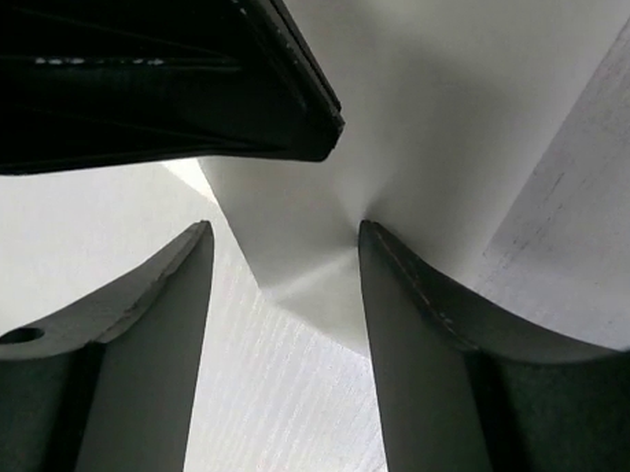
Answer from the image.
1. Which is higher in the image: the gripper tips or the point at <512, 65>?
the point at <512, 65>
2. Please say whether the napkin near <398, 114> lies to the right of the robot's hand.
yes
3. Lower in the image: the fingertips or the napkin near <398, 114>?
the fingertips
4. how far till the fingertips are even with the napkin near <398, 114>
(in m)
0.027 m
